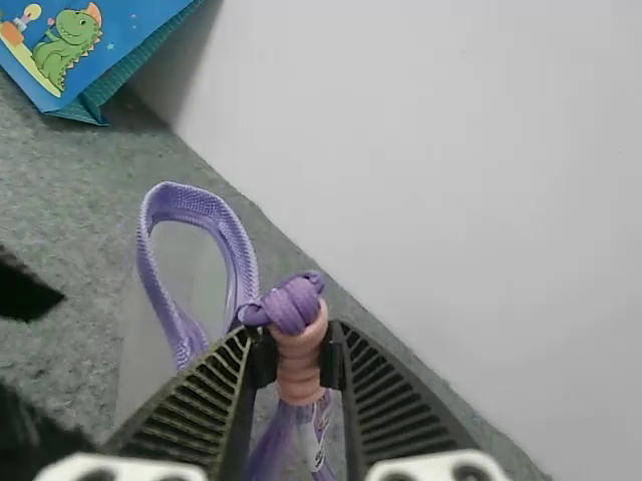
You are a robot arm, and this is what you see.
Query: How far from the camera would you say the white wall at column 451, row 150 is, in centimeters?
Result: The white wall at column 451, row 150 sits about 45.7 cm away.
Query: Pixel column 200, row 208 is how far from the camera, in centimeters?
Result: It's 20.7 cm away.
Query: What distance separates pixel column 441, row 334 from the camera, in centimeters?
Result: Close to 51.8 cm.
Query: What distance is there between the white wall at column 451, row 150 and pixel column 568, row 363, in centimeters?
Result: That's roughly 24.3 cm.
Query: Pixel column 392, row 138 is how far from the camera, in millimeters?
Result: The depth is 485 mm.
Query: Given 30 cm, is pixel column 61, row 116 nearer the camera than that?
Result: No.
